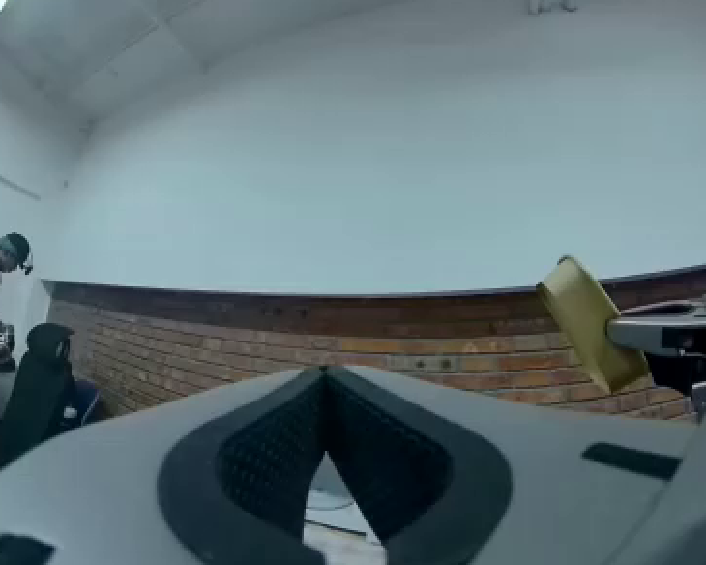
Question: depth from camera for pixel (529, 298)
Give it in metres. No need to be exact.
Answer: I'd say 0.98 meters.

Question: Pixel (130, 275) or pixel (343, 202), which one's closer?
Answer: Pixel (343, 202) is in front.

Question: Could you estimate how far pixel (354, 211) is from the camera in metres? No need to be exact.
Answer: About 1.07 meters from the camera.

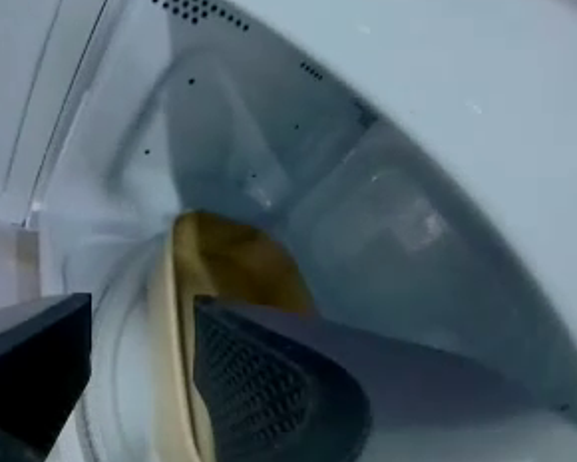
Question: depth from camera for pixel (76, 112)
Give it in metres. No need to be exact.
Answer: I'd say 0.12 meters.

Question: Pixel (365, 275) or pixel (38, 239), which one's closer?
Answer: Pixel (38, 239) is in front.

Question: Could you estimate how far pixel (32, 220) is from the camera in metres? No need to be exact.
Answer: About 0.17 meters from the camera.

